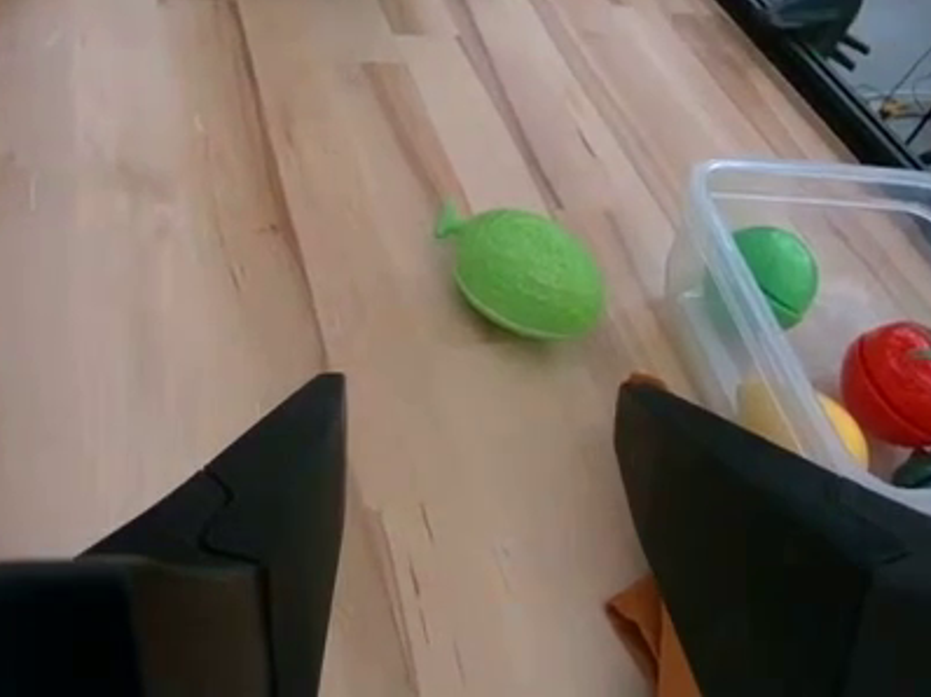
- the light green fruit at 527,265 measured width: 0.063 metres
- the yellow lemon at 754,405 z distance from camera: 0.304 metres
